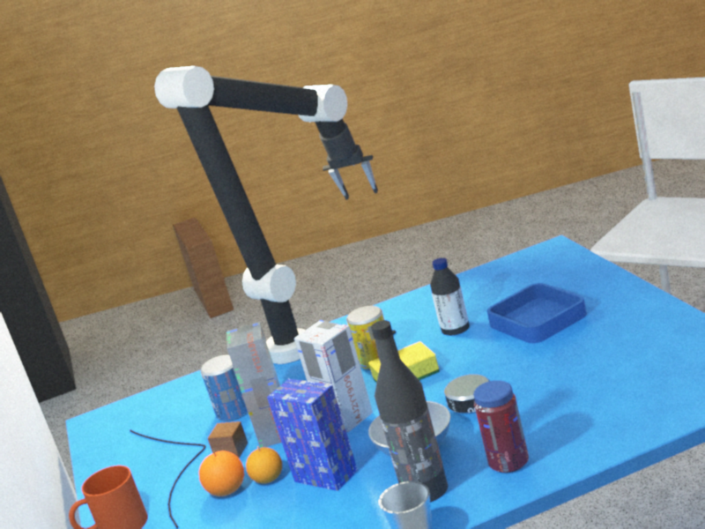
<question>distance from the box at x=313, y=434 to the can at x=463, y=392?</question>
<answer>approx 0.3 m</answer>
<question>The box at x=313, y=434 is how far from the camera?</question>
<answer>Around 1.7 m.</answer>
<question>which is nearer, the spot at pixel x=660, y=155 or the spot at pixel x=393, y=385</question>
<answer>The spot at pixel x=393, y=385 is closest.</answer>
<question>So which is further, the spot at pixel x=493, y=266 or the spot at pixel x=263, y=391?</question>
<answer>The spot at pixel x=493, y=266, it's more distant.</answer>
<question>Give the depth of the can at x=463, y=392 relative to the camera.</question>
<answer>That's 1.9 m.</answer>
